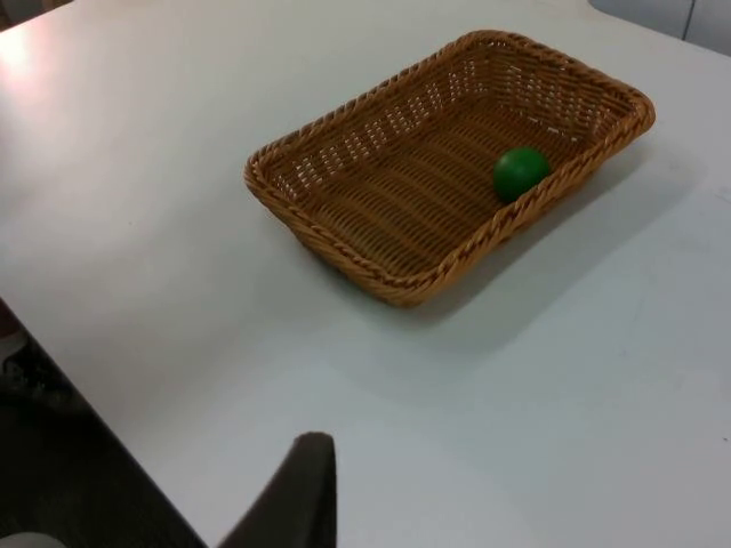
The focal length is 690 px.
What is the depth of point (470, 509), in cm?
40.3
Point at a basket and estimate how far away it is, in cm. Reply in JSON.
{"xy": [343, 255], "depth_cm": 47.1}
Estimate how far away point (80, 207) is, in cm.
60.9
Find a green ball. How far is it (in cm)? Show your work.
Position in the image: (521, 171)
Edge pixels: (493, 188), (542, 154)
Span in pixels = sqrt((542 - 493)^2 + (188 - 154)^2) = 60 px
Actual span ≈ 4.4 cm
Distance = focal length * actual span / span in pixels = 690 * 4.4 / 60 = 50.6 cm
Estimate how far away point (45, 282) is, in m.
0.549
